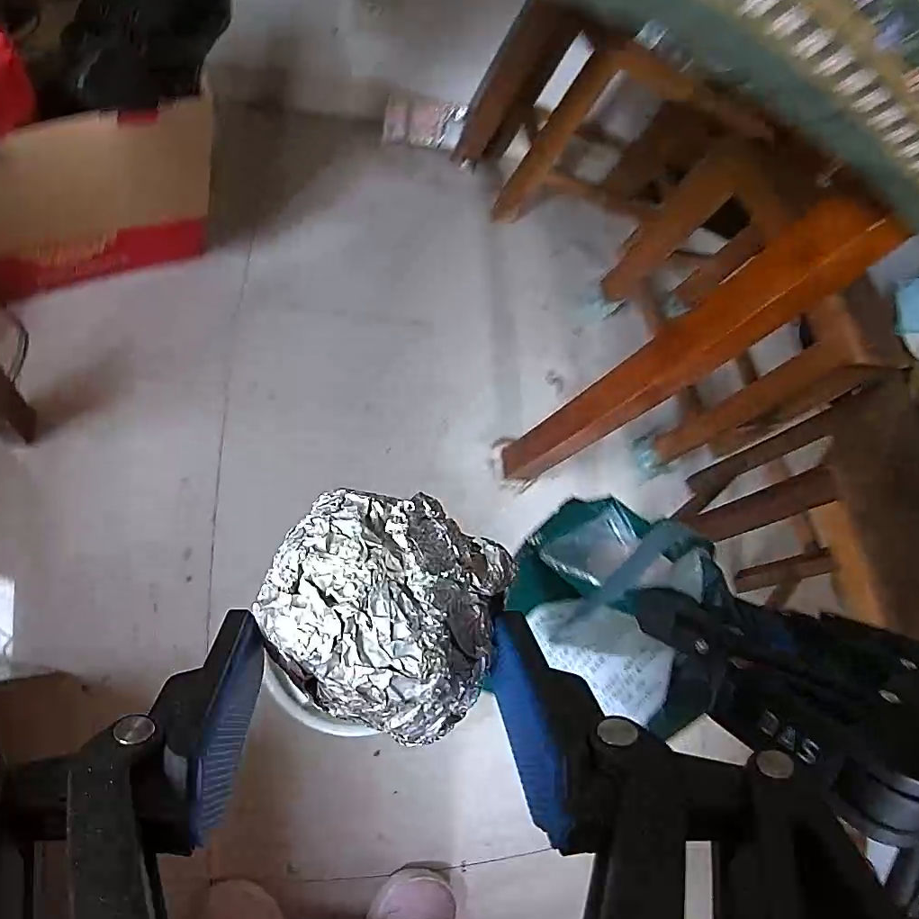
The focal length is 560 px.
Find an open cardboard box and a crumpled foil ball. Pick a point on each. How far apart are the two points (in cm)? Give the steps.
Open cardboard box: pixel (80, 186), depth ≈ 51.2 cm
Crumpled foil ball: pixel (377, 609), depth ≈ 10.6 cm
Difference across the image ≈ 51.2 cm
Depth difference = 51.2 - 10.6 = 40.6 cm
Straight-line distance = √(difference across the image² + depth difference²) = √(51.2² + 40.6²) = 65.3 cm
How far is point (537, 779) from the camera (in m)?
0.077
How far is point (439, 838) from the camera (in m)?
0.595
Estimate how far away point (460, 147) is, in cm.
93.7
